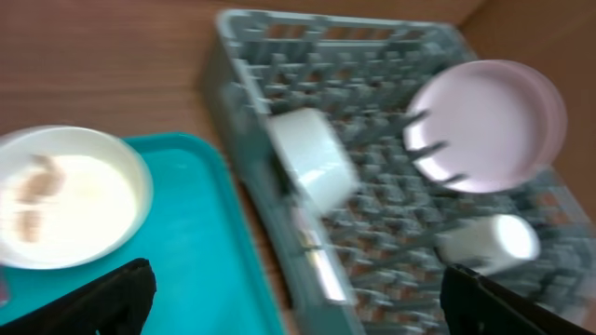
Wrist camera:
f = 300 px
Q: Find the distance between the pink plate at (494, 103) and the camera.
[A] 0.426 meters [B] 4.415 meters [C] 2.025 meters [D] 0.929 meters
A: A
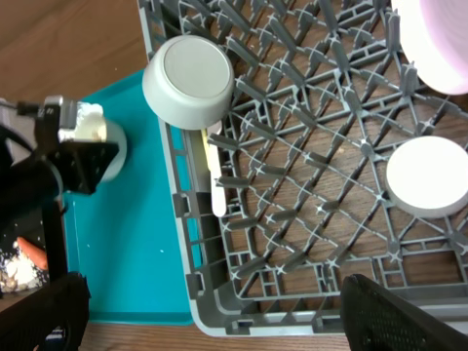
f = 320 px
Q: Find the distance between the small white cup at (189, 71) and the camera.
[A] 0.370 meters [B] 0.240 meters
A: A
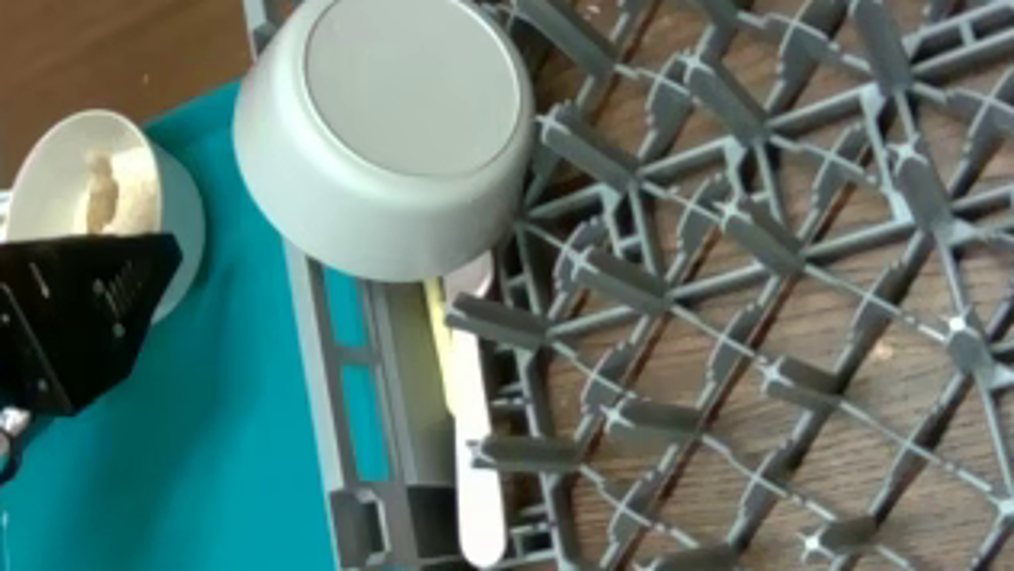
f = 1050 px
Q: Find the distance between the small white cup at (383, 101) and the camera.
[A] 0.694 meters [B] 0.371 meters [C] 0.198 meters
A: B
